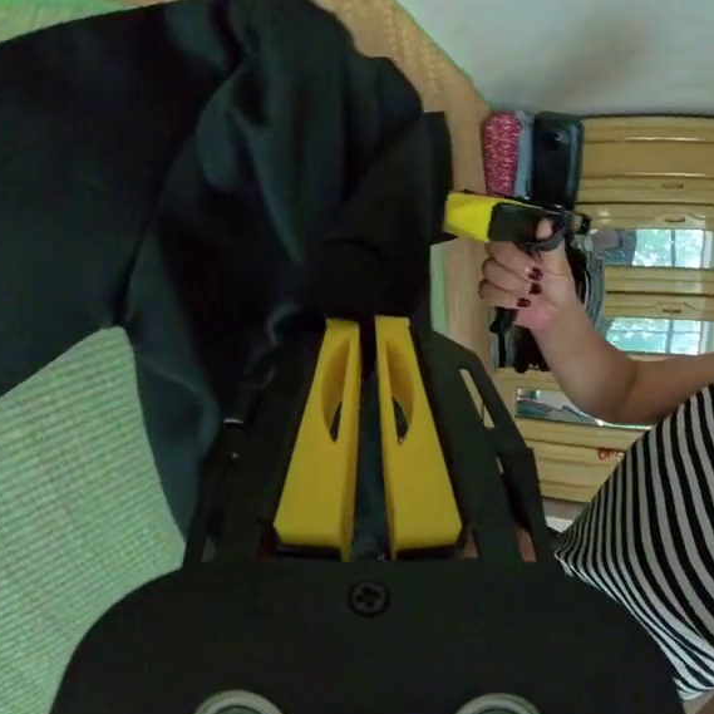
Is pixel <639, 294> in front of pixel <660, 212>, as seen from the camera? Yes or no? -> no
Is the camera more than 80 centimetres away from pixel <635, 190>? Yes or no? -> yes
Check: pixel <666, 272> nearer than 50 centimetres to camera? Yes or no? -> no
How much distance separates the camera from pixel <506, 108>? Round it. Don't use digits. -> one hundred fifteen centimetres
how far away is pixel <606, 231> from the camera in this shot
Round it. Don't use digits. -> one hundred twenty-eight centimetres
